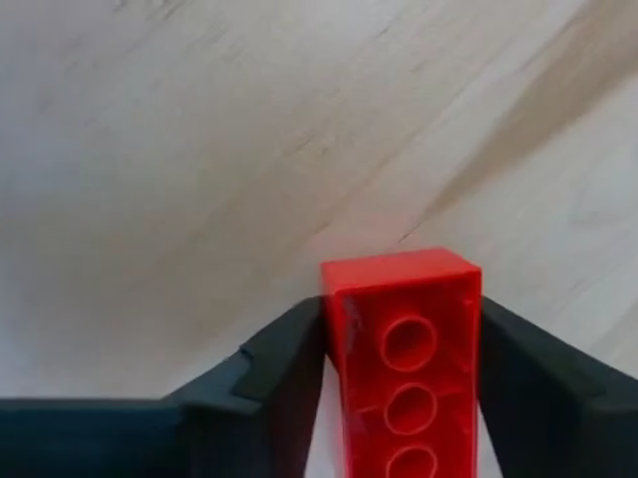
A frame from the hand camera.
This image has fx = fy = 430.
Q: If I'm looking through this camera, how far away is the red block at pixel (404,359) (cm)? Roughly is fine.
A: 9 centimetres.
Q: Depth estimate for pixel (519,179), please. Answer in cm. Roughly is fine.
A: 11 centimetres.
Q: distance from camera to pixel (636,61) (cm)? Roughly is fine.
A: 10 centimetres.
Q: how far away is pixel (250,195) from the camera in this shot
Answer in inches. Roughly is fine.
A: 4 inches.
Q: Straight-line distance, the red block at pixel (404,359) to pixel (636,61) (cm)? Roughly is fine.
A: 10 centimetres.
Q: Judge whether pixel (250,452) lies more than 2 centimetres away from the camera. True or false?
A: True.
